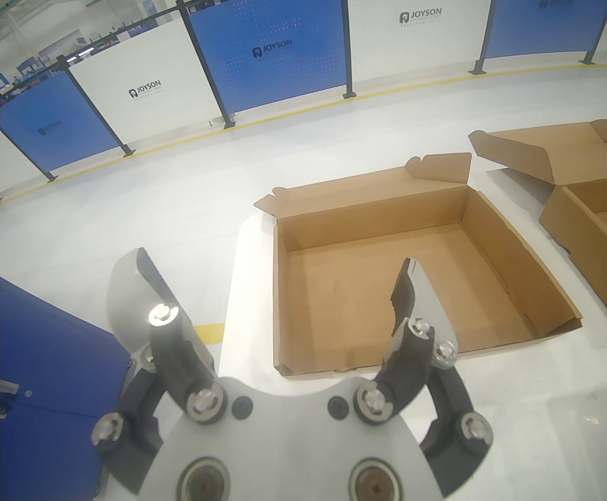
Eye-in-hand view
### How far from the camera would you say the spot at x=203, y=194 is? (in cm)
209 centimetres.

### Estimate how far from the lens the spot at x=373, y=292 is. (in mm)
Its depth is about 334 millimetres.

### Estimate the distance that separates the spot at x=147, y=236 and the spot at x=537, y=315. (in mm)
Somewhere around 2234 millimetres.

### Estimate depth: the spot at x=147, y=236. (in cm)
Somewhere near 187 centimetres.

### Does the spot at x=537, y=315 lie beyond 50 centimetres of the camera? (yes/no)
no

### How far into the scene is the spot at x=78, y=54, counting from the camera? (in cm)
Its depth is about 228 centimetres.

